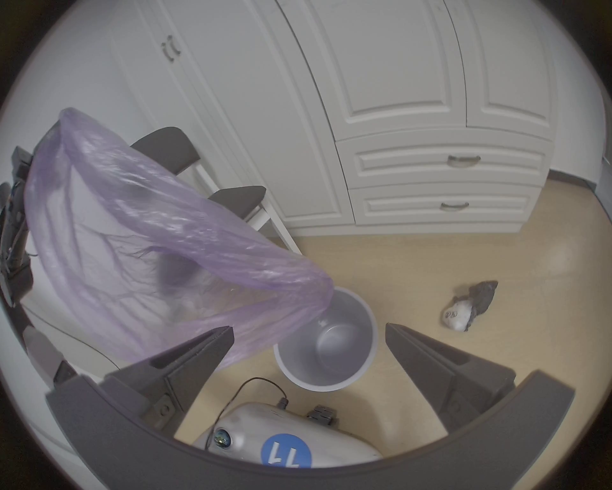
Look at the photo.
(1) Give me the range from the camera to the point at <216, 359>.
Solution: 68 mm
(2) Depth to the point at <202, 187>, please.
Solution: 792 mm
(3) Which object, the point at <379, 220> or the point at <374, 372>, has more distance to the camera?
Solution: the point at <379, 220>
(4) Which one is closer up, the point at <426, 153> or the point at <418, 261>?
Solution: the point at <426, 153>
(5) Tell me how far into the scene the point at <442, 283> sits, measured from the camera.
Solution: 480 mm
